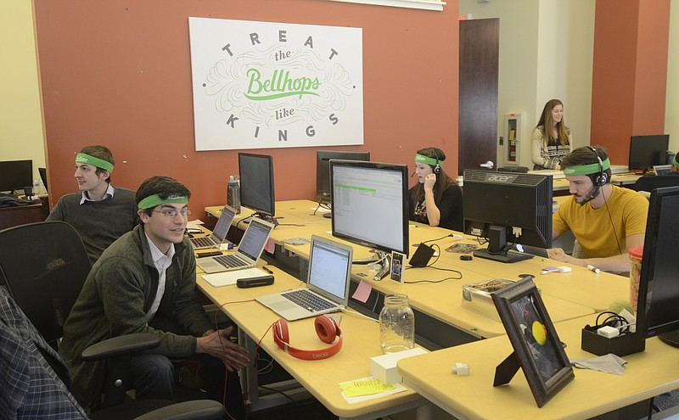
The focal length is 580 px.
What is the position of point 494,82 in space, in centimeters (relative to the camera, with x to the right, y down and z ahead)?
(170, -139, 636)

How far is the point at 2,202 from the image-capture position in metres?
4.56

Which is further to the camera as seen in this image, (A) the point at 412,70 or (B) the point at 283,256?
(A) the point at 412,70

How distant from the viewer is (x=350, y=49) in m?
5.08

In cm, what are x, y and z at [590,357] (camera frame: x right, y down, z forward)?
(68, 40, 159)

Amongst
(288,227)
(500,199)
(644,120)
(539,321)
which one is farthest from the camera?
(644,120)

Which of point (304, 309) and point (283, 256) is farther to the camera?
point (283, 256)

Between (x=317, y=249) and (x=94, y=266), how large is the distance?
0.92 m

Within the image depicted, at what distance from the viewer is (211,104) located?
181 inches

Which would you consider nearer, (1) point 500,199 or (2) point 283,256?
(1) point 500,199

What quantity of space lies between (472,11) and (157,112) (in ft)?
16.6

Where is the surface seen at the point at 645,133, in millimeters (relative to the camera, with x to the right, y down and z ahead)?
(3790, -946, 7195)

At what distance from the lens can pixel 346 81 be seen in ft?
16.7

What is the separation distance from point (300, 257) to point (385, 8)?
2944 mm

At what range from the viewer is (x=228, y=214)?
3.72 m

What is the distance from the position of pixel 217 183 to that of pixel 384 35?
2030 mm

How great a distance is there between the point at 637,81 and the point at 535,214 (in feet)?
17.4

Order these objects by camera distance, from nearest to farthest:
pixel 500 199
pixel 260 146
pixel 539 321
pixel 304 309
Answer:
pixel 539 321
pixel 304 309
pixel 500 199
pixel 260 146

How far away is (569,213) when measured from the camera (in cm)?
323

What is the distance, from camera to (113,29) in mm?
4238

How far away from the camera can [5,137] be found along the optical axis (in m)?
6.80

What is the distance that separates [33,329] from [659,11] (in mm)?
7774

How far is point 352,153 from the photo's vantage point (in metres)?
4.19
